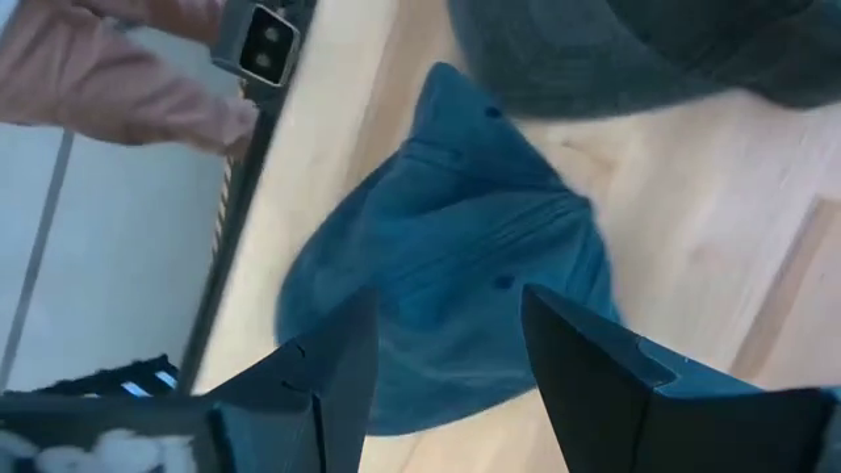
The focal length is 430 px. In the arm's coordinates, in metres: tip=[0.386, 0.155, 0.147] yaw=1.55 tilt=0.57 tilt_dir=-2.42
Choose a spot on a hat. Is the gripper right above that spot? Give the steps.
Hat: at (570, 58)
Spot straight below the gripper: (539, 282)
Offset right in the image ≈ 0.021 m
Offset up in the image ≈ 0.107 m
Image right, in the arm's axes = (cos(yaw), sin(yaw)) = (cos(1.55), sin(1.55)) = (0.021, 1.000)
Image up, in the arm's axes = (-sin(yaw), cos(yaw)) = (-1.000, 0.021)
Move = offset right · image right + offset up · image up = 0.021 · (0.021, 1.000) + 0.107 · (-1.000, 0.021) = (-0.107, 0.023) m
New position = tip + move = (0.386, 0.155) + (-0.107, 0.023) = (0.279, 0.178) m
Distance to move = √((-0.107)² + 0.023²) = 0.109 m
Lined up (within 0.02 m)? 0.109 ≥ 0.02, so no
